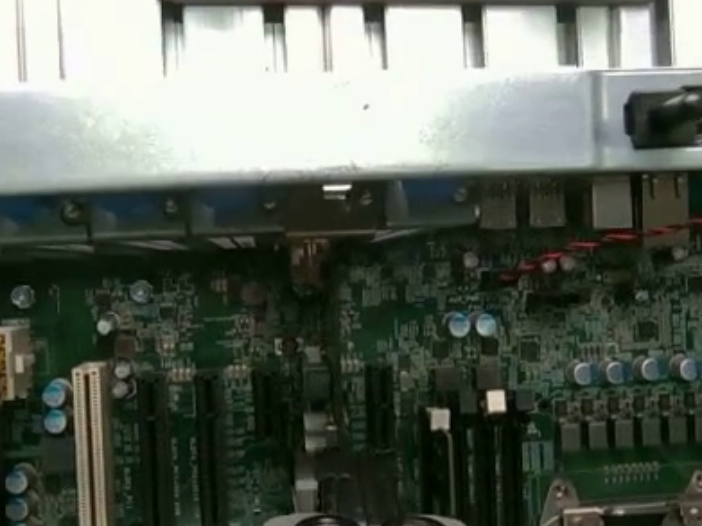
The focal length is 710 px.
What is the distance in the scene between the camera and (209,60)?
27.3cm

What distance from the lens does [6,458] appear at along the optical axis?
24.4 cm

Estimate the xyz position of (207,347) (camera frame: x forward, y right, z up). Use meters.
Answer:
(0.253, -0.052, -0.030)

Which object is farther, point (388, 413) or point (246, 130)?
point (388, 413)

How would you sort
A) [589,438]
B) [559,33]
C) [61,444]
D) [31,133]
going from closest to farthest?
[31,133] → [61,444] → [589,438] → [559,33]

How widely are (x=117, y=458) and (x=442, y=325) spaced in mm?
127

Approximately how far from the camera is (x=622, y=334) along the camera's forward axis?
271 mm

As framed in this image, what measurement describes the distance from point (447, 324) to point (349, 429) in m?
0.052

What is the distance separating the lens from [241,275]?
25.5cm

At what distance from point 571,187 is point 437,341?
0.073 metres

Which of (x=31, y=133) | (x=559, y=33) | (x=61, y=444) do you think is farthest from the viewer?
(x=559, y=33)

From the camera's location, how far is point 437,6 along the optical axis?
28.4 cm

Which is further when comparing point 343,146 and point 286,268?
point 286,268

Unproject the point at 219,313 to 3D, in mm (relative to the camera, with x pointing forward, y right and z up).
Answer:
(254, -47, -18)

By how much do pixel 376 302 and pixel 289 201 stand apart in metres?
0.116

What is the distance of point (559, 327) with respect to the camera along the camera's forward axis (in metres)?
0.268

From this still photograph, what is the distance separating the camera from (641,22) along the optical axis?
11.62 inches

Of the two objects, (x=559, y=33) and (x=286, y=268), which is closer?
(x=286, y=268)

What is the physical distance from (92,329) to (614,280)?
0.635 feet

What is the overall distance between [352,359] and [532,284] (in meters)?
0.072

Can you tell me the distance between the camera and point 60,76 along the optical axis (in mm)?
263

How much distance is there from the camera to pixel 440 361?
0.262m

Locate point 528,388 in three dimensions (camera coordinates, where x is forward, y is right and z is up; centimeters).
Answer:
(24.9, 6.2, -4.4)
